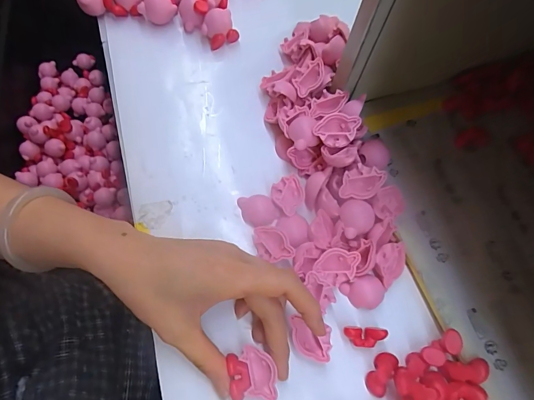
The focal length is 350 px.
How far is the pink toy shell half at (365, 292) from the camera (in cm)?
27.8
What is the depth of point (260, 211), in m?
0.295
